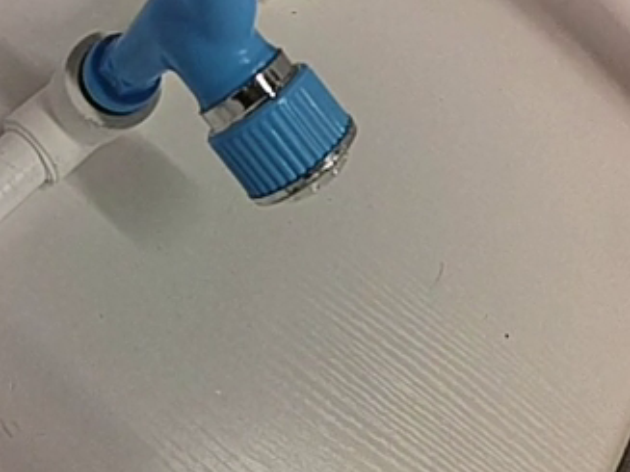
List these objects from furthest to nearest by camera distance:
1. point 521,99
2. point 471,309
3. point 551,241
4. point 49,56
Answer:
point 521,99 > point 551,241 > point 471,309 > point 49,56

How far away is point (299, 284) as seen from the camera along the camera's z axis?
28.5cm

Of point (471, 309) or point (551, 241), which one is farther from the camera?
point (551, 241)

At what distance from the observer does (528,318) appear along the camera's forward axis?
1.065ft

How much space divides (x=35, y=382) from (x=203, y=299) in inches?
3.02

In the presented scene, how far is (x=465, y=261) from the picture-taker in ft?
1.052

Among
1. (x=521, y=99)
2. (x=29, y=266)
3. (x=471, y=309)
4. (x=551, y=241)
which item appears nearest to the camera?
(x=29, y=266)

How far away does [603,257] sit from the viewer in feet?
1.174

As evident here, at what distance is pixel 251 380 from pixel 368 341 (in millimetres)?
57

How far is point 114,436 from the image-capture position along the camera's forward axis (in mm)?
238

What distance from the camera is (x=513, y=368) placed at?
0.312m

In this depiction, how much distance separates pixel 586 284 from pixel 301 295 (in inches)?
6.69

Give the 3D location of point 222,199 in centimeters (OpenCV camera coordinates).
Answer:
(-4.1, -1.6, 28.6)

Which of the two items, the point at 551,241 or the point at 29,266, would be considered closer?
the point at 29,266

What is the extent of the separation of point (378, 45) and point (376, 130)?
54 millimetres

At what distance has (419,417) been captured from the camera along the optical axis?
286mm

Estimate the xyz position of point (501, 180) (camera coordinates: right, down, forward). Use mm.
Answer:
(102, -29, 346)

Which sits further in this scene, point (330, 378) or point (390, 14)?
point (390, 14)

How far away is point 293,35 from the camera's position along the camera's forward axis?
1.074 feet

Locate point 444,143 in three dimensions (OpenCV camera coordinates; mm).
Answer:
(68, -48, 340)

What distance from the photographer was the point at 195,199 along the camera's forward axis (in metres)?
0.281

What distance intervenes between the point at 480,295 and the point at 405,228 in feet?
0.168

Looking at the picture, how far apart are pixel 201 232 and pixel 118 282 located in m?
0.042
